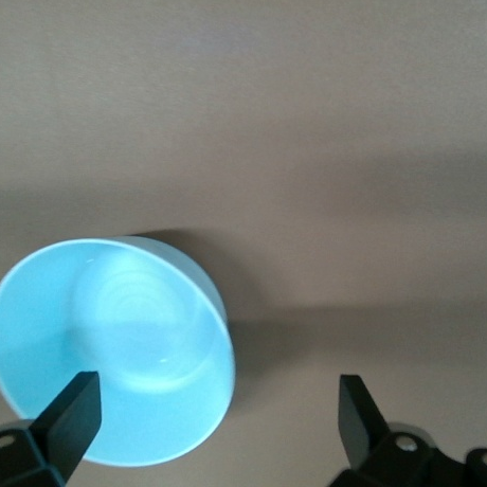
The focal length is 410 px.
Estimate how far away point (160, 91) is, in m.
0.197
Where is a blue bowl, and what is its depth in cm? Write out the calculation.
Position in the image: (124, 307)
Edge pixels: (104, 239), (115, 465)
Size in the image = sqrt((115 - 104)**2 + (465 - 239)**2) = 226 px
True size ~ 11.5 cm
Depth = focal length * true size / size in the image = 410 * 11.5 / 226 = 20.9 cm
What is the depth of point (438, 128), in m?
0.188
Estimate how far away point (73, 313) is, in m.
0.232
